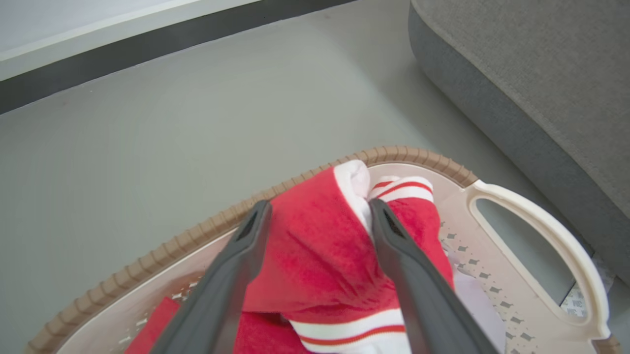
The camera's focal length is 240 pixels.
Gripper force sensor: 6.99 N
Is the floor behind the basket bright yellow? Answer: No, it's grey.
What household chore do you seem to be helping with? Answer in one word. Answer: Laundry
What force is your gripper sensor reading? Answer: 6.99 N
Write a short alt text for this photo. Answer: A gripper holds red and white fabric over a laundry basket on the floor.
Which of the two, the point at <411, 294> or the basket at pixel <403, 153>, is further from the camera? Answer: the basket at pixel <403, 153>
